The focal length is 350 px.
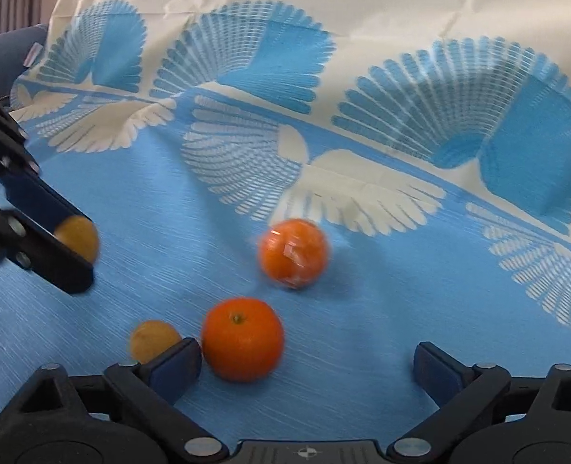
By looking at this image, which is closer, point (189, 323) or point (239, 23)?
point (189, 323)

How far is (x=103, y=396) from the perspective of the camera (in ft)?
0.252

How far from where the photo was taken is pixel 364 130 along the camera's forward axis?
1.025 ft

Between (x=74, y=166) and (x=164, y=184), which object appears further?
(x=74, y=166)

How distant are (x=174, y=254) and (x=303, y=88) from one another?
201 millimetres

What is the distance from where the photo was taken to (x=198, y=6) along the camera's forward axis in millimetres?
387

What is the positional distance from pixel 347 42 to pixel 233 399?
12.99 inches

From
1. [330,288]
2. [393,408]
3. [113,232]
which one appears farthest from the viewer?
[113,232]

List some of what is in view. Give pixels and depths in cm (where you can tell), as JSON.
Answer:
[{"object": "dark cushion", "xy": [4, 52]}, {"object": "kiwi", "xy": [78, 238], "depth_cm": 15.3}]

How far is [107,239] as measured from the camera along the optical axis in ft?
0.703

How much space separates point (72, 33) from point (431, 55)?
0.568m

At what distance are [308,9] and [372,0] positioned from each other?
0.237 ft

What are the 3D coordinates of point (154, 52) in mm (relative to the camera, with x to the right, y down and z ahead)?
(-183, -251, 424)

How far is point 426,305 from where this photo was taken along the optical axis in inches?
7.49

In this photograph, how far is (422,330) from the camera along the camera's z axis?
0.172 metres

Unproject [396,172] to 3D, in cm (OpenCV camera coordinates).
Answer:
(10.1, -5.6, 31.4)

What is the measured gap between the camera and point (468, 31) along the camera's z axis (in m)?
0.261

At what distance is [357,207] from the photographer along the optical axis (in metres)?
0.272
